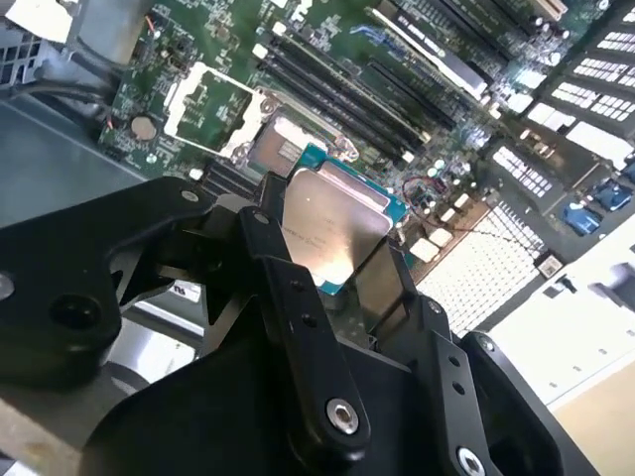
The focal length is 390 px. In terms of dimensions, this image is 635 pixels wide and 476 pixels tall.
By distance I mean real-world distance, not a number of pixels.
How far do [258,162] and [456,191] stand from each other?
0.180m

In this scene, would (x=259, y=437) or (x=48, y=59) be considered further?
(x=48, y=59)

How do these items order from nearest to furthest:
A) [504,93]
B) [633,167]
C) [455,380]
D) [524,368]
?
[455,380], [633,167], [504,93], [524,368]

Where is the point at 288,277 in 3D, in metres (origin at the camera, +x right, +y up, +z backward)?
(-0.006, -0.009, -0.087)

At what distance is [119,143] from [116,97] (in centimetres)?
3.9

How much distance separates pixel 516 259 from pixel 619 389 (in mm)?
2098

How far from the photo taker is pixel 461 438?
0.230 feet

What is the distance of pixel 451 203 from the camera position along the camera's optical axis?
35.6 cm

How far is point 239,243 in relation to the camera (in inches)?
3.91

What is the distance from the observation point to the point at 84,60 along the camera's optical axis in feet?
1.047

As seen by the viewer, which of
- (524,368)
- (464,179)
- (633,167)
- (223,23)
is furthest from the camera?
(524,368)

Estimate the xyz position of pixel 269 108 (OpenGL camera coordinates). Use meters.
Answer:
(-0.038, 0.104, -0.317)

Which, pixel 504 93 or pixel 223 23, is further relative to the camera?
pixel 504 93

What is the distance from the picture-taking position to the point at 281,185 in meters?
0.138

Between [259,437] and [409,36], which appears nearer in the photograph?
[259,437]

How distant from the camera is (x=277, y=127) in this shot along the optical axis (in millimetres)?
328

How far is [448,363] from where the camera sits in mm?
89

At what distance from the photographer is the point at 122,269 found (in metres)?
0.082

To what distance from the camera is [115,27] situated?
0.305 meters

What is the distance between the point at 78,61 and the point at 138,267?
31.3cm

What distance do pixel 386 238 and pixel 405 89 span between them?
202 mm

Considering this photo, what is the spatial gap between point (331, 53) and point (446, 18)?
0.290 ft

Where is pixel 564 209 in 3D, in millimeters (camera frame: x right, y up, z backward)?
(158, 18, -248)
